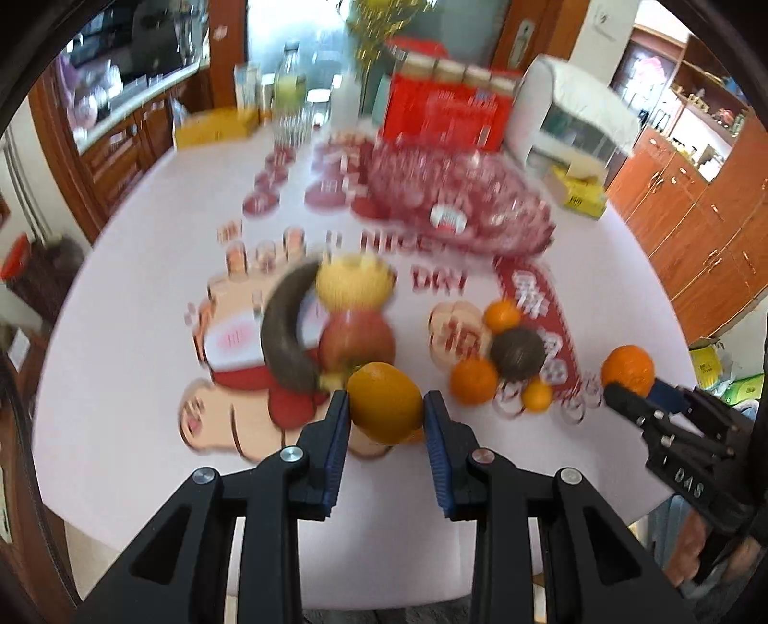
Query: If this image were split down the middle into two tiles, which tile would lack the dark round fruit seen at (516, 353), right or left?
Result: left
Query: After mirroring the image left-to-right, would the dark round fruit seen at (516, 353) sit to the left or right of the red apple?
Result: left
